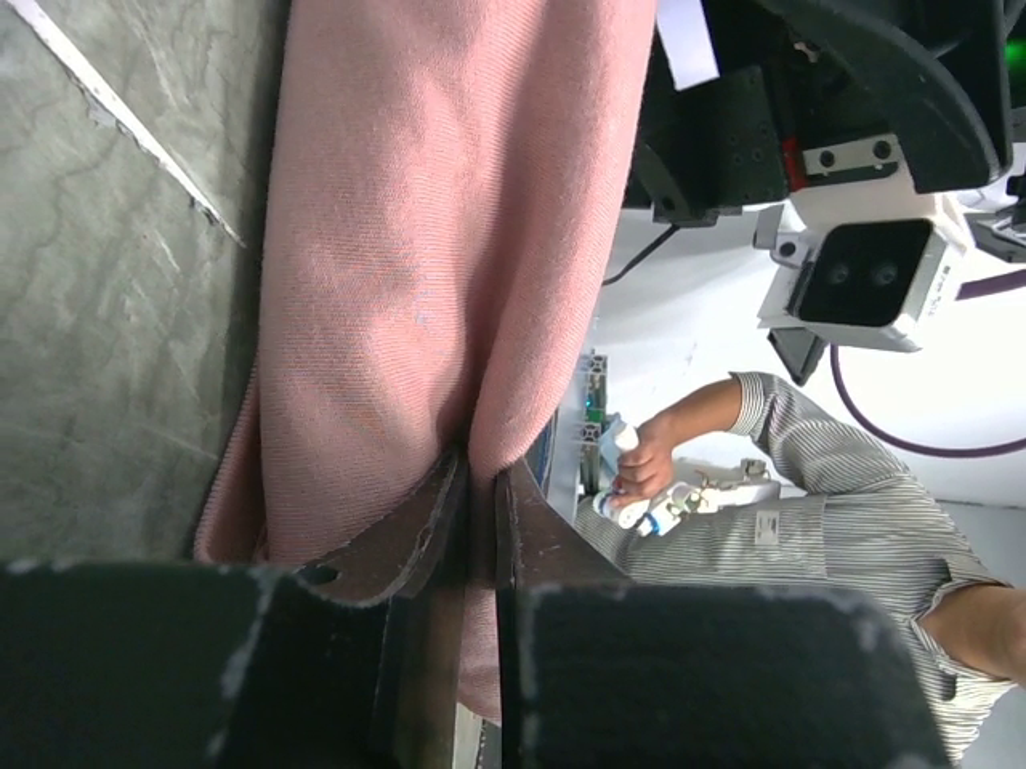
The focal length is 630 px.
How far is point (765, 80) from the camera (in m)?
0.220
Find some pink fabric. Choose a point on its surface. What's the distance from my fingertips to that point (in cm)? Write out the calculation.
Where the fingertips would meet: pixel (485, 463), depth ≈ 14.9 cm
Pink fabric: pixel (454, 143), depth ≈ 12.0 cm
Forward = object depth - fingertip depth = 12.0 - 14.9 = -2.9 cm
Right of the fingertips ≈ -0.5 cm
Down from the fingertips ≈ -6.5 cm
Straight-line distance = √(forward² + right² + down²) = √((-2.9)² + (-0.5)² + (-6.5)²) = 7.1 cm
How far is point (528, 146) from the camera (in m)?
0.130
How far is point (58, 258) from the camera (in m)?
0.075
